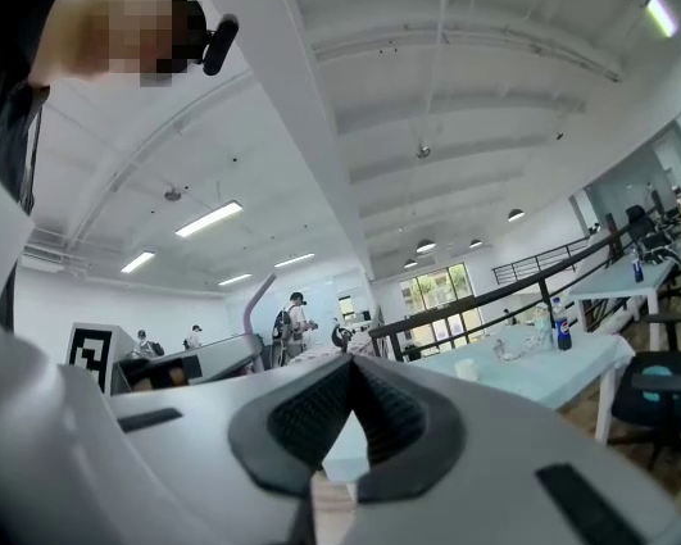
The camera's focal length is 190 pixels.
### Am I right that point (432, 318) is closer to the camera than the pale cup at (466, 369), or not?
No.

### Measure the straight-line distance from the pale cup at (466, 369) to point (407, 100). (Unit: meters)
3.057

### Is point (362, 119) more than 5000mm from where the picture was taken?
No.

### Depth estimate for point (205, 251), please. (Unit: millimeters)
4700

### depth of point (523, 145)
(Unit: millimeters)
2795

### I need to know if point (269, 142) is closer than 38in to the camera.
No.

